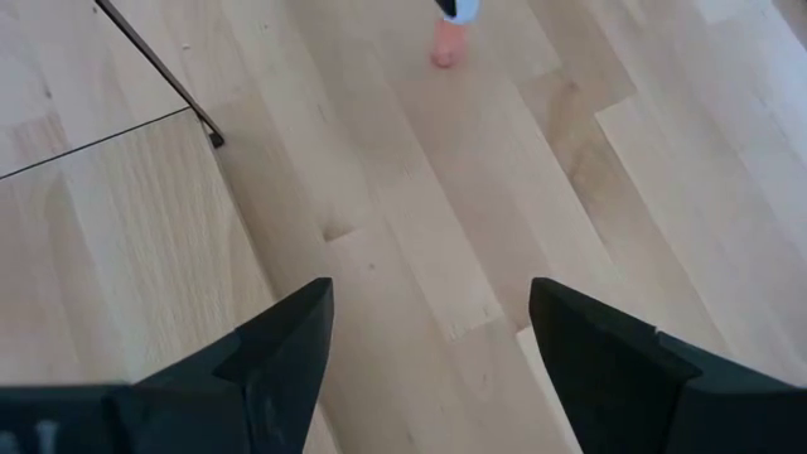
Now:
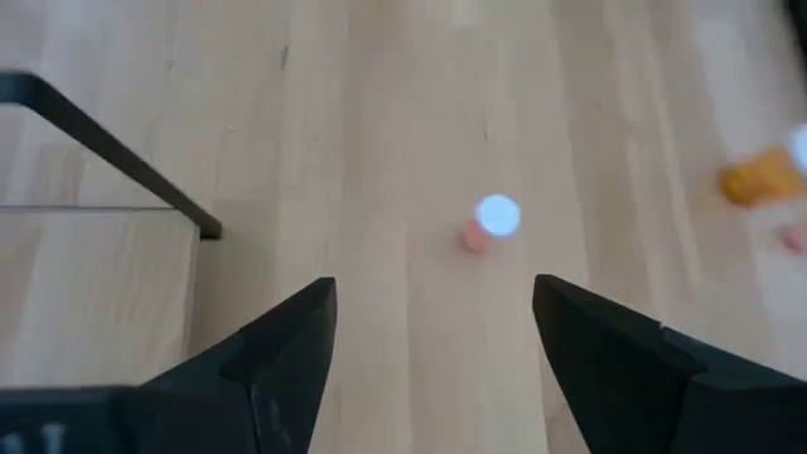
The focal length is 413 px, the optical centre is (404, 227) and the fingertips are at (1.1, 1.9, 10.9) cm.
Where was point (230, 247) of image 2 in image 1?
[239, 150]
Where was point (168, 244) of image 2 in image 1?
[188, 155]
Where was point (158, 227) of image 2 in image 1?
[170, 135]
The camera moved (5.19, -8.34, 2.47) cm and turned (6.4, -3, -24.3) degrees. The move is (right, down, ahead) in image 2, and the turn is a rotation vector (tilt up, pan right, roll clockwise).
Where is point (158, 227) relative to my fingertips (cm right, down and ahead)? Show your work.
Match in image 1: (170, 135)
Lens distortion: small
With the camera's turn undone = (170, 135) rotated by (-6.4, 3, 24.3) degrees = (249, 104)
Disparity in y = 104 - 227 = -123 px
Pixels from centre = 104 - 227 = -123 px
Depth = (focal length * move down - pixels from centre * move ahead) / disparity = (413 * (-8.34) - (-123) * 2.47) / (-123) = (-3444.42 - (-303.81)) / (-123) = -3140.61 / (-123) = 25.5 cm
Right of the camera ≈ -15.4 cm
Down from the camera ≈ 0.0 cm
Offset = (right, down, depth) - fingertips = (-15.4, 0.0, 25.5) - (1.1, 1.9, 10.9) = (-16.5, -1.9, 14.6) cm
Between the fingers? no
